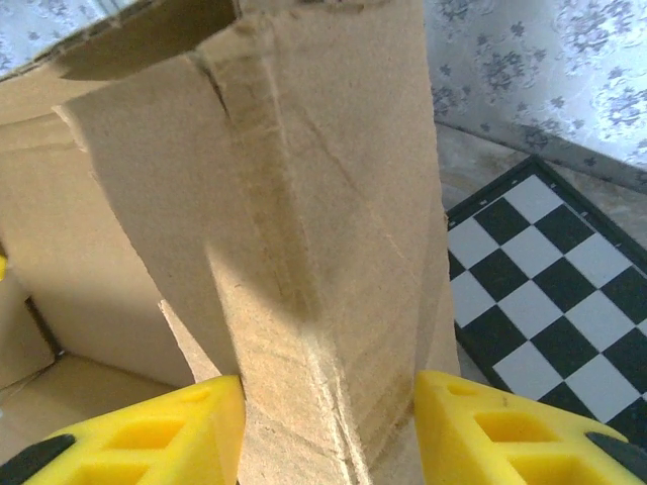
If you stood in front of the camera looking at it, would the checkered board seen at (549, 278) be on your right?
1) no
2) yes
1

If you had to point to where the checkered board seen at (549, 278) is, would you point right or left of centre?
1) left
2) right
2

